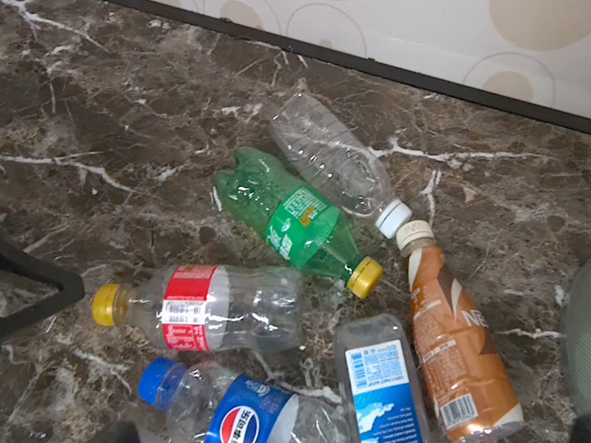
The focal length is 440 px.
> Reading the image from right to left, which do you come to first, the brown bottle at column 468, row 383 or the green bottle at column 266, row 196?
the brown bottle
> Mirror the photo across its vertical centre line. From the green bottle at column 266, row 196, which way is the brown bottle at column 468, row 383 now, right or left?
left
